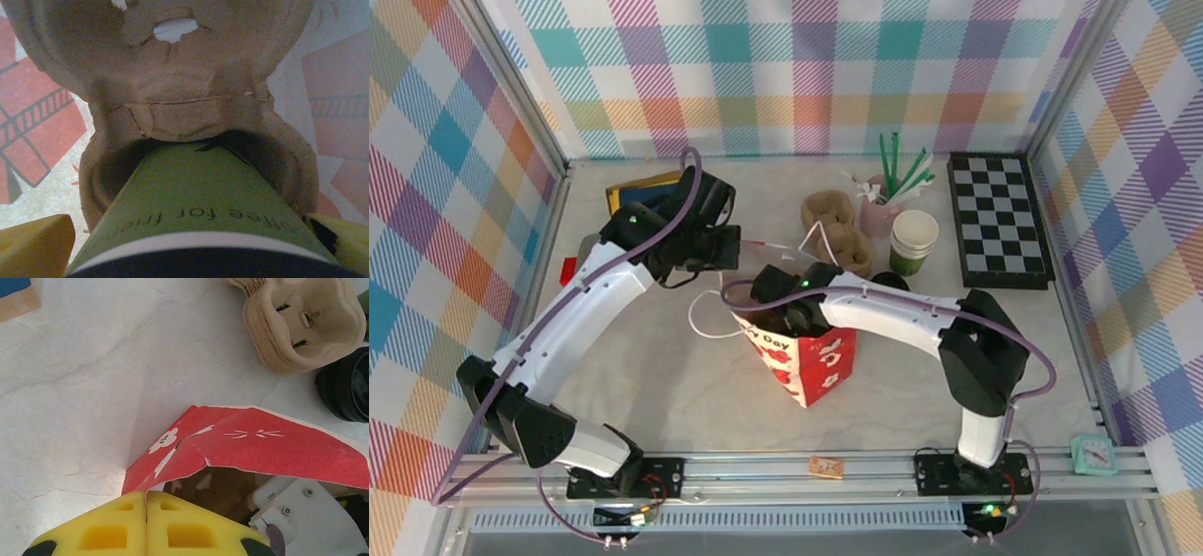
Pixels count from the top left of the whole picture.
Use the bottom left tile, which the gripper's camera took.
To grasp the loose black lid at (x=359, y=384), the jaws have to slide right.
